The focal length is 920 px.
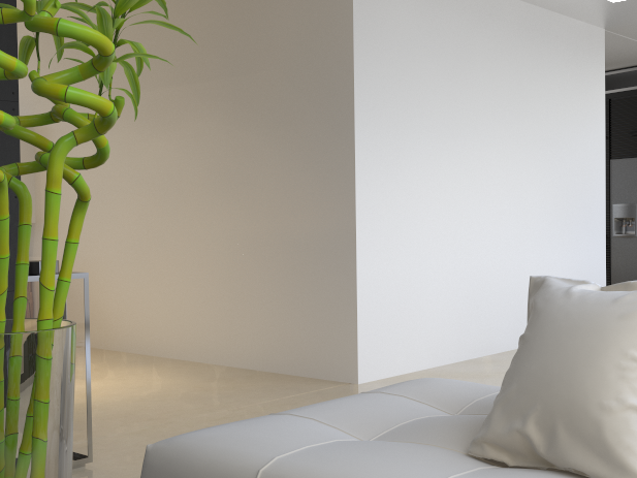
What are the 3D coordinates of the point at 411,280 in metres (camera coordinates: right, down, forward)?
(0.66, 0.29, 6.51)

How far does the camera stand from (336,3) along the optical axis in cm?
612

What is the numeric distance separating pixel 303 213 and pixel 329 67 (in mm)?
1009

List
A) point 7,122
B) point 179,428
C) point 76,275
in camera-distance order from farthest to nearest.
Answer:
point 179,428
point 76,275
point 7,122

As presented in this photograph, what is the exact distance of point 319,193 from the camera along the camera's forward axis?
20.5 ft

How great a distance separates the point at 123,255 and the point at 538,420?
6.01 metres

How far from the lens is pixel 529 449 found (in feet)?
7.29

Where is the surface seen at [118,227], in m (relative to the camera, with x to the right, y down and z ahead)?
(-1.71, -0.10, 7.79)

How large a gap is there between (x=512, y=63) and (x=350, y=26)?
206 cm

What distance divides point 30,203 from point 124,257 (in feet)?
21.2

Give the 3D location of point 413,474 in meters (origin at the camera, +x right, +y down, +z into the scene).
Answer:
(0.22, 0.55, 2.15)

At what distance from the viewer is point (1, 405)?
3.85 feet

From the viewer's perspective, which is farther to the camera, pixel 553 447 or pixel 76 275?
pixel 76 275

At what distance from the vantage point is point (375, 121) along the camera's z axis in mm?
6200

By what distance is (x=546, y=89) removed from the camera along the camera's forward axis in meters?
8.00

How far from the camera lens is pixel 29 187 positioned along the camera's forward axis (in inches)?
339

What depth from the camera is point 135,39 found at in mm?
7565

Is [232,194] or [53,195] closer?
[53,195]

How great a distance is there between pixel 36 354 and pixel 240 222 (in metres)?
5.60

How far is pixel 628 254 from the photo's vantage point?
36.6 ft

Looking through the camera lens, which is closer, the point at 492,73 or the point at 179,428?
the point at 179,428

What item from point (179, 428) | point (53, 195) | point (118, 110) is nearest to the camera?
point (53, 195)

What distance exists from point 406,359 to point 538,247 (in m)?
2.07
